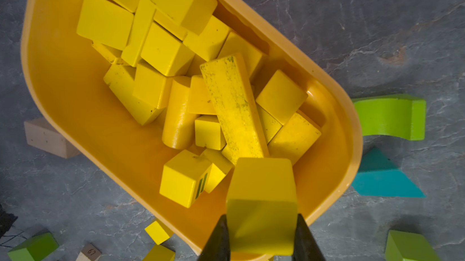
If the goal is to get the orange tub @ (60,87) nearer the photo's vertical midline, should I tap its right or left side?
1) right
2) left
2
Which of the image's two halves, right or left, should you print if you want the part of the orange tub @ (60,87) in the print?
1) left
2) right
1
